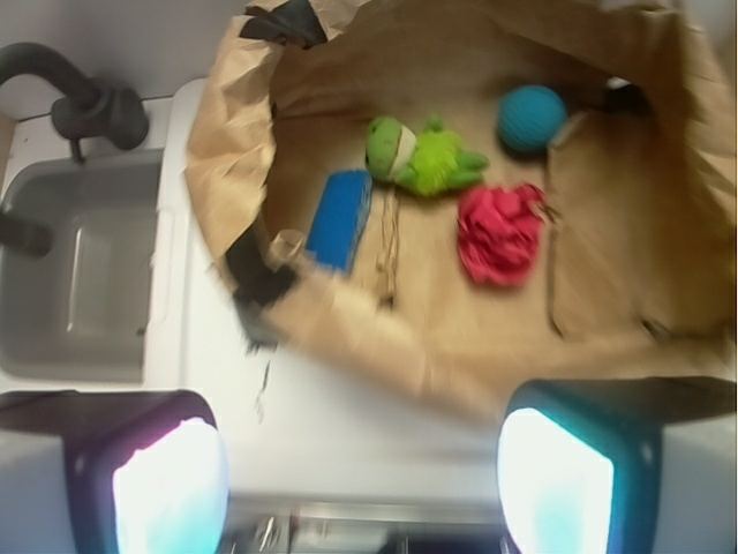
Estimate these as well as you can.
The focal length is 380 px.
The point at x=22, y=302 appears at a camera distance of 305 millimetres.
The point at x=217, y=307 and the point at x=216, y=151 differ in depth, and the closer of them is the point at x=216, y=151.
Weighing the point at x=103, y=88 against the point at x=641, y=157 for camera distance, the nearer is the point at x=641, y=157.
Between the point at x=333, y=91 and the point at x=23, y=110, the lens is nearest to the point at x=333, y=91.
